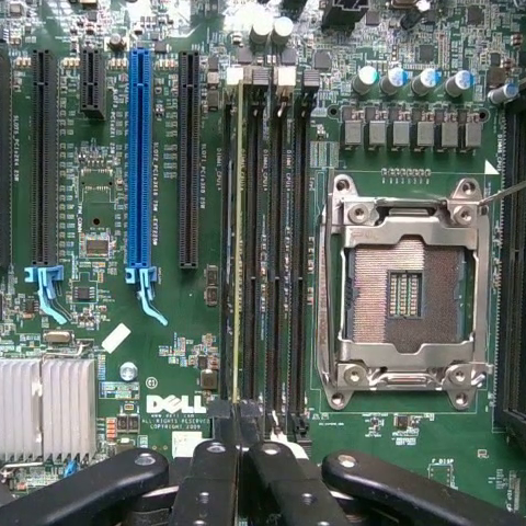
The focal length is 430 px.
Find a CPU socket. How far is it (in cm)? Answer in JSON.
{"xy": [402, 279], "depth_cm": 19.0}
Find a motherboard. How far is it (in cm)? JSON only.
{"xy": [227, 202], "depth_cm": 18.8}
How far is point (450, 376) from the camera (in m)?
0.19
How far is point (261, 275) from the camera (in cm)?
18.9
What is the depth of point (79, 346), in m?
0.19
